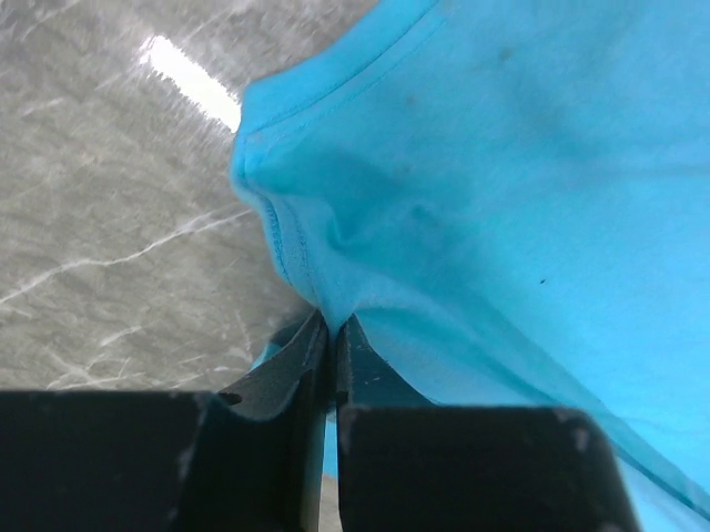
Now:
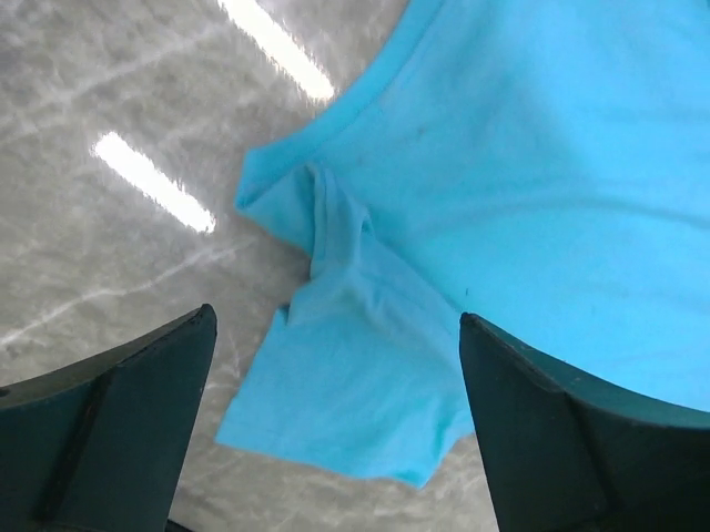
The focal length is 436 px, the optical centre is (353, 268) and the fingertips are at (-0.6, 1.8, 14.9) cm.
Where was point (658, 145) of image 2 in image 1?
out of view
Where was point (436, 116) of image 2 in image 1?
[531, 31]
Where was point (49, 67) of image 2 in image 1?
out of view
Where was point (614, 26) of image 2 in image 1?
out of view
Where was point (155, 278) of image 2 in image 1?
[144, 248]
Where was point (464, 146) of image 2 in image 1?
[571, 79]
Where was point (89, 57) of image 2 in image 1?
out of view
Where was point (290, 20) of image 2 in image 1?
out of view
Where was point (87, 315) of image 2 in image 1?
[70, 286]
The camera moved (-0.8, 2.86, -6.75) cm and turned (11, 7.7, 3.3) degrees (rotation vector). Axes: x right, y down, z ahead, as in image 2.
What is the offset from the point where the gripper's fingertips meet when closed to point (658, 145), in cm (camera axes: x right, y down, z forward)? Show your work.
Same point in image 1: out of view, so can't triangulate
Depth ≈ 27.9 cm
Right of the camera ≈ 19.8 cm
Down from the camera ≈ -8.0 cm
Offset = (right, down, depth) - fingertips = (19.8, -8.0, 27.9) - (-0.6, 1.8, 14.9) = (20.4, -9.8, 13.0) cm
Between the fingers? no
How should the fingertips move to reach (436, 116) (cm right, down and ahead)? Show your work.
Same point in image 1: (531, 31)
Lens distortion: small, but the point shifts too little to triangulate reliably
Depth ≈ 24.8 cm
Right of the camera = (x - centre x) × depth / focal length = (436 - 353) × 24.8 / 436 = 4.7 cm
Down from the camera = (y - centre y) × depth / focal length = (116 - 268) × 24.8 / 436 = -8.6 cm
Offset = (right, down, depth) - fingertips = (4.7, -8.6, 24.8) - (-0.6, 1.8, 14.9) = (5.3, -10.4, 9.9) cm
Between the fingers? no
